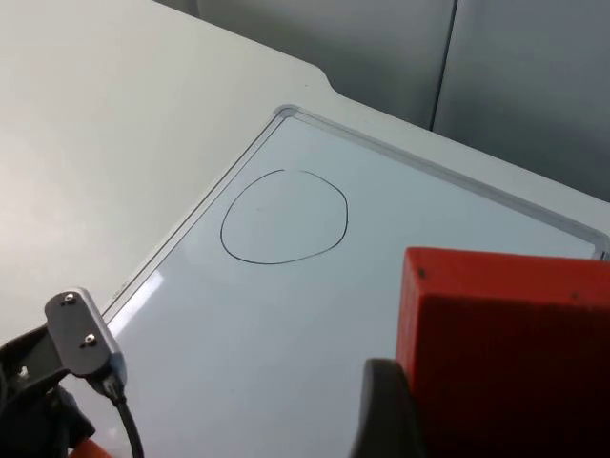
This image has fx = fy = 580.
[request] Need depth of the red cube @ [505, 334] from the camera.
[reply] It's roughly 3.8 in from the lens.
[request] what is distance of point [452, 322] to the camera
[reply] Close to 3.8 in.
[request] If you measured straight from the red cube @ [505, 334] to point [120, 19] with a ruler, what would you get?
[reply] Roughly 33.8 in in a straight line.
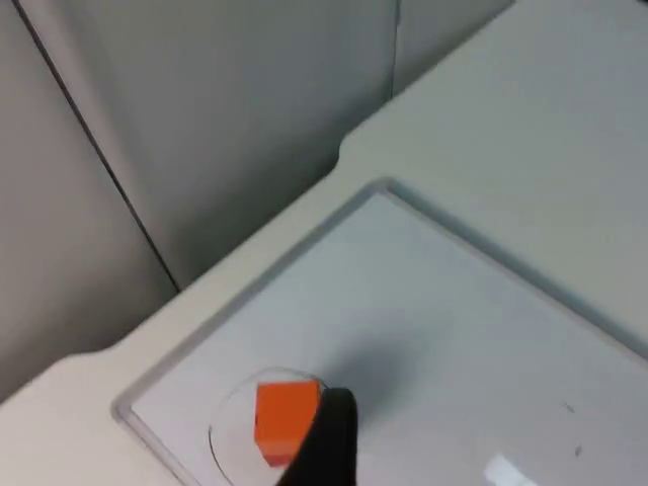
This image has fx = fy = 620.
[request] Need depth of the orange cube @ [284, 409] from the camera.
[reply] It's roughly 19.4 in from the lens.
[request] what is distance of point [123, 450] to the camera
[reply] Close to 23.4 in.
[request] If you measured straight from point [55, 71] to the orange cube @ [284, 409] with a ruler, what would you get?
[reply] Roughly 12.2 in in a straight line.
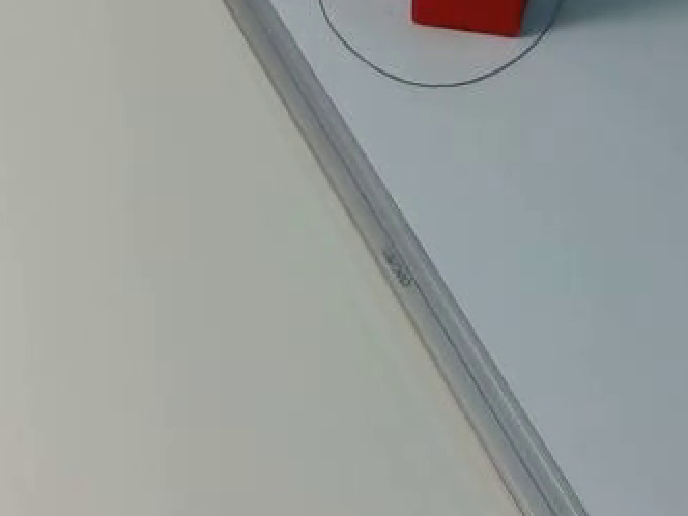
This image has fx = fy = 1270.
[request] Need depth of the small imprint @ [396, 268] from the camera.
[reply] It's roughly 19.9 in from the lens.
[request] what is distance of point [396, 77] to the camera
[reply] Close to 22.8 in.
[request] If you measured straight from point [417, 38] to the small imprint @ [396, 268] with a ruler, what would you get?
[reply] Roughly 5.5 in in a straight line.
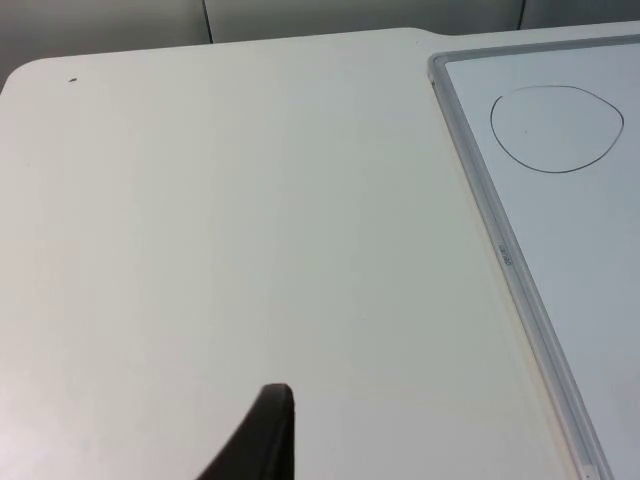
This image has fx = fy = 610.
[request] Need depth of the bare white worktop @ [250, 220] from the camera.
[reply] It's roughly 21.3 in from the lens.
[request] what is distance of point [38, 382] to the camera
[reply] Close to 17.5 in.
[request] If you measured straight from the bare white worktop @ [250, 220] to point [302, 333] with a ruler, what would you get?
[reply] Roughly 5.1 in in a straight line.
